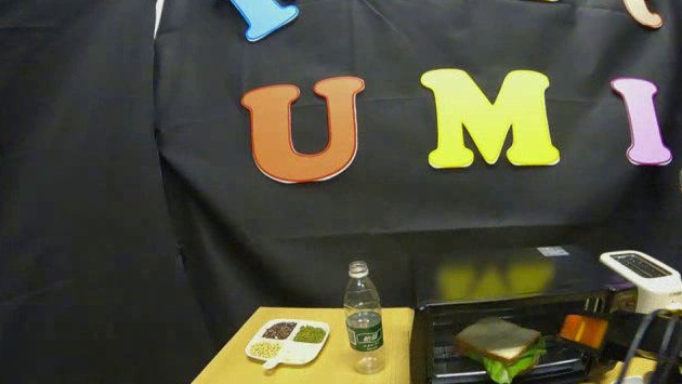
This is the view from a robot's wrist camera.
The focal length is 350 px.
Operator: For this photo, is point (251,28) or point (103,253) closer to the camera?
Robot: point (103,253)
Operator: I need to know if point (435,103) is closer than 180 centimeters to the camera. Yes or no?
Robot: Yes
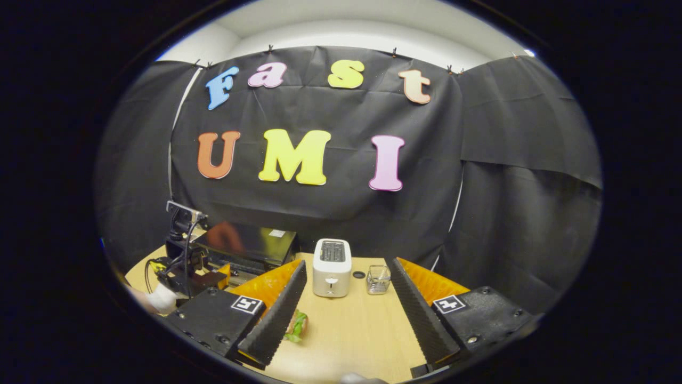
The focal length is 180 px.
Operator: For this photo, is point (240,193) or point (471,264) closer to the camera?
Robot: point (471,264)
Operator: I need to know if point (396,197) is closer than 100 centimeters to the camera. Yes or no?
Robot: Yes
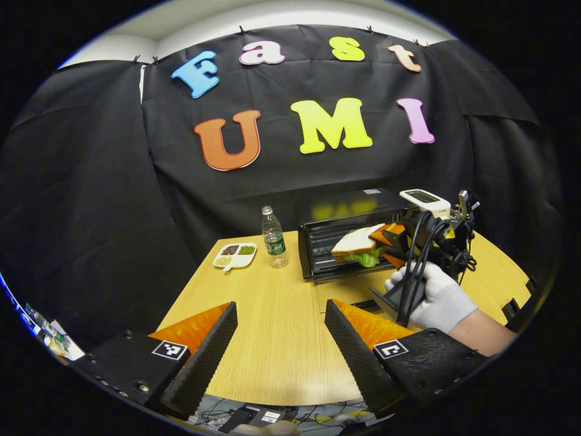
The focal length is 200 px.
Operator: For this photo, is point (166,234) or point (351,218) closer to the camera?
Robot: point (351,218)
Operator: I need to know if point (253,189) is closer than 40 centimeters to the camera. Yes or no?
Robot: No
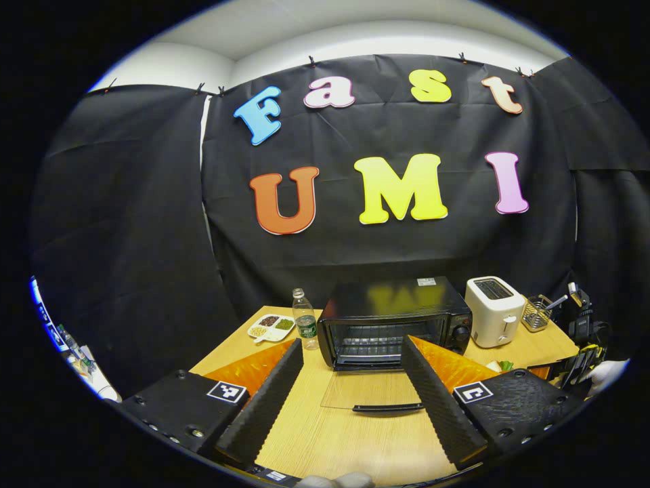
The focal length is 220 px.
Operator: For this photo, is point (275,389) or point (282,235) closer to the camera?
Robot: point (275,389)
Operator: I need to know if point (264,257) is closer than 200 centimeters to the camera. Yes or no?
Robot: Yes
